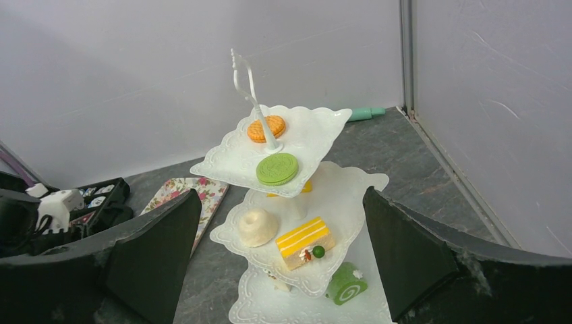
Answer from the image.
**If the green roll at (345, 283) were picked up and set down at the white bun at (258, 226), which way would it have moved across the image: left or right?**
left

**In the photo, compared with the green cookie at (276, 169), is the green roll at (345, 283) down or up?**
down

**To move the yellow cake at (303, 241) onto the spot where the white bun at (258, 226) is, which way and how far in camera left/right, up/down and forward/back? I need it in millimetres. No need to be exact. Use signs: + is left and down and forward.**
+58, -9, +41

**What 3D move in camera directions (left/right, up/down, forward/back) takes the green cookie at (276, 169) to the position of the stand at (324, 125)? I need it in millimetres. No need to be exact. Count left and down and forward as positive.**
-54, -50, +41

